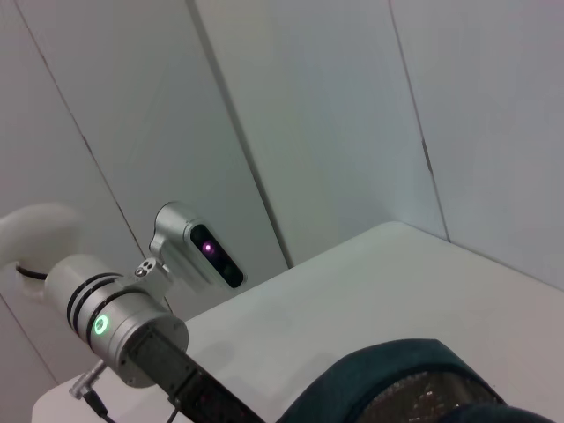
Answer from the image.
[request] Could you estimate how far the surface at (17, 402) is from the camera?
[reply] 1.472 metres.
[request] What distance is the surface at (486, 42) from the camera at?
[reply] 0.486 metres.
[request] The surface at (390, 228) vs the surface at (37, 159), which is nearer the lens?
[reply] The surface at (390, 228).
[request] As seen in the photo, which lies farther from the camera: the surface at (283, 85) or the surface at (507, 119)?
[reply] The surface at (283, 85).
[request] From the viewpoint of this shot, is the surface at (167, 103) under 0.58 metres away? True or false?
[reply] False.
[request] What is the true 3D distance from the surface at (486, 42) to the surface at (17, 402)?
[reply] 1.507 metres.
